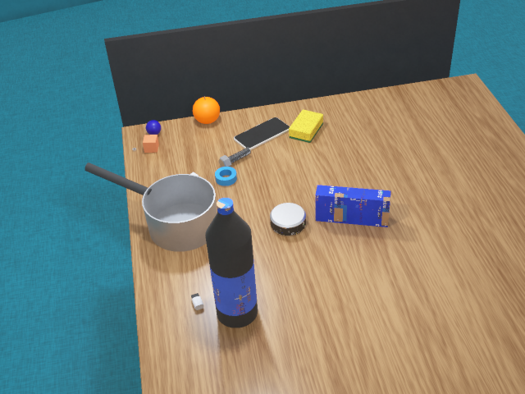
Question: Is the sponge at [306, 125] further away from the camera than the bottle at [231, 267]?
Answer: yes

Question: Estimate how far from the lens the block at [150, 144] is. Use feet. No need to be exact.
Answer: approx. 6 ft

Question: What depth would a depth sensor at the camera report for the surface at [224, 160], in feet? No need to be exact.
Answer: approx. 6 ft

